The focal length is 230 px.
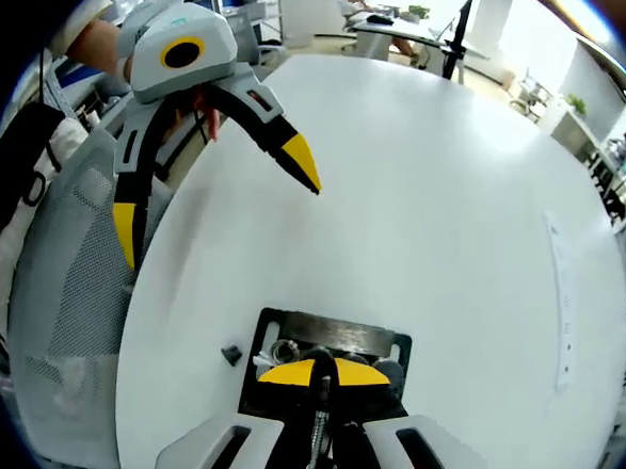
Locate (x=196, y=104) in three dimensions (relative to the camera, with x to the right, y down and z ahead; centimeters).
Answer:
(-10.0, -11.4, 15.3)

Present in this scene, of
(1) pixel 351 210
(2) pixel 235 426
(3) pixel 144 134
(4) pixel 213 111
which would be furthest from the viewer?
(1) pixel 351 210

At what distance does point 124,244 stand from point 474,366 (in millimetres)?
329

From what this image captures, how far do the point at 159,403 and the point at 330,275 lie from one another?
0.236 m

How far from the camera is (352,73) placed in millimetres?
434

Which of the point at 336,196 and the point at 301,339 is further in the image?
the point at 336,196

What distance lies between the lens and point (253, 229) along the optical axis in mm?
237

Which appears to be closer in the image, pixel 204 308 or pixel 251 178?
pixel 204 308

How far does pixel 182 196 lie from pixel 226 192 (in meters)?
0.068

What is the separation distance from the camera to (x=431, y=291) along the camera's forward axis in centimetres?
19.7

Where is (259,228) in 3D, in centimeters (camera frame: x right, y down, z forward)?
(-5.7, -0.7, 23.7)

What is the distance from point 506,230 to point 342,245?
23.4 centimetres

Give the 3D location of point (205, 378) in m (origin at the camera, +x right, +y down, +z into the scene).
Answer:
(-0.104, 0.134, 0.165)

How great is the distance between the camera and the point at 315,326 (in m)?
0.147

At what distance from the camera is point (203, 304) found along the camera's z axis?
200 millimetres

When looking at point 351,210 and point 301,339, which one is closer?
point 301,339

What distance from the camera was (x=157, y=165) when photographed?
129.7 centimetres

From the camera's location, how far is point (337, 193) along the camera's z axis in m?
0.255

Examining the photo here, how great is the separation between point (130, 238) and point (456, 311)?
295mm

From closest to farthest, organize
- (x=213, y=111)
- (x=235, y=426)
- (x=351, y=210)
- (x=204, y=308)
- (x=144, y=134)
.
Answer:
(x=235, y=426), (x=144, y=134), (x=213, y=111), (x=204, y=308), (x=351, y=210)

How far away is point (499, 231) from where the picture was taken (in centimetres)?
22.6

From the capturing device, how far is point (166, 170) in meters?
1.378

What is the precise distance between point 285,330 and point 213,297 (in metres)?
0.098
